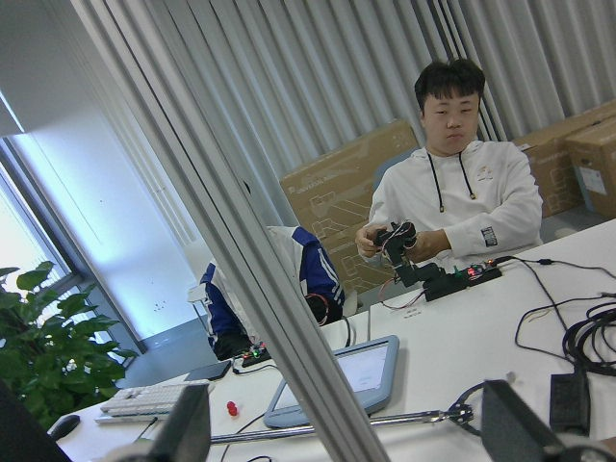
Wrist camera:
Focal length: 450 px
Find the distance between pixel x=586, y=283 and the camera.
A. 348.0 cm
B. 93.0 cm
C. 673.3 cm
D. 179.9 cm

B

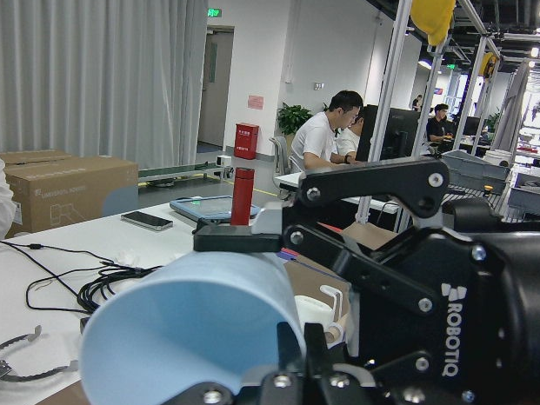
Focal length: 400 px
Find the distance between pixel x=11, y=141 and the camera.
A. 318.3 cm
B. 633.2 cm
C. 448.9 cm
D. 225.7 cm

A

